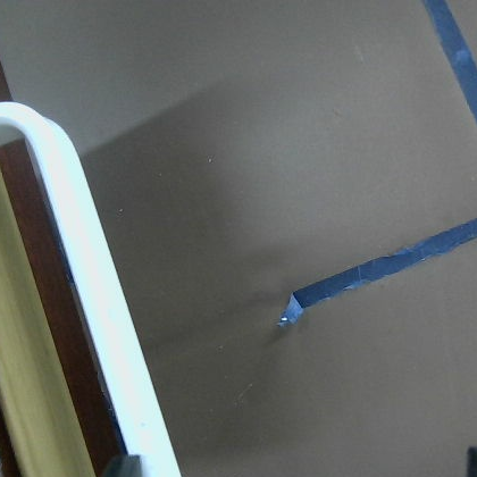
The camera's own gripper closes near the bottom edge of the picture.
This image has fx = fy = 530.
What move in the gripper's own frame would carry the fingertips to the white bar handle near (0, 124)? Left: 3.6 in, up: 4.1 in and forward: 0.3 in
